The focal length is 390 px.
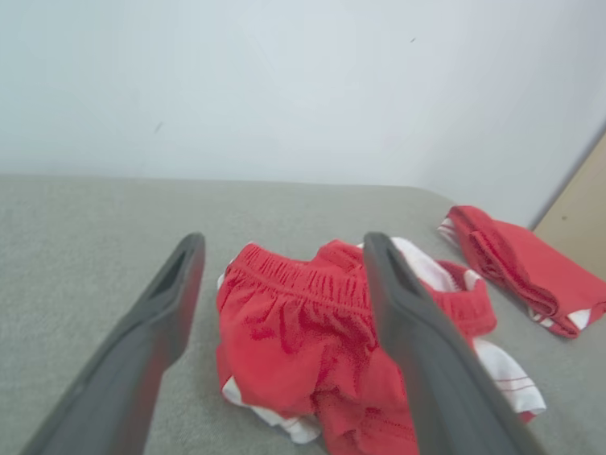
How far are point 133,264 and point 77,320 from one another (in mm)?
64

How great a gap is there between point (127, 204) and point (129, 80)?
8.20 inches

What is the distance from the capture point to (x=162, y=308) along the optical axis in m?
0.081

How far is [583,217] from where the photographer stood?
122.6 cm

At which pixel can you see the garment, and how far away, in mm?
(295, 339), 197 mm

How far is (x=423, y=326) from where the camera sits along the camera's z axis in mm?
78

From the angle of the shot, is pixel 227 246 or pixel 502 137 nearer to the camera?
pixel 227 246

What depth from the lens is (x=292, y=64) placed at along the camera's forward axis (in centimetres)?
56.2

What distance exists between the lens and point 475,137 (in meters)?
0.867

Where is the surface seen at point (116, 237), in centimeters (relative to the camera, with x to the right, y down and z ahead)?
(-14.5, 0.8, 29.4)

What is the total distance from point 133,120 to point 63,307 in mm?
339

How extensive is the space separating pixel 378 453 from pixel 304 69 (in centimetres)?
51.4

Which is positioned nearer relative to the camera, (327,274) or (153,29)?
(327,274)

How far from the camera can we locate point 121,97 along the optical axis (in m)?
0.470

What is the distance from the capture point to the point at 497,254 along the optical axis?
444mm

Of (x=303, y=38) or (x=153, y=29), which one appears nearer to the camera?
(x=153, y=29)

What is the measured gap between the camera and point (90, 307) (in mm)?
228

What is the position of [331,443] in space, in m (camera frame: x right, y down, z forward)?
(0.015, 0.113, 0.202)
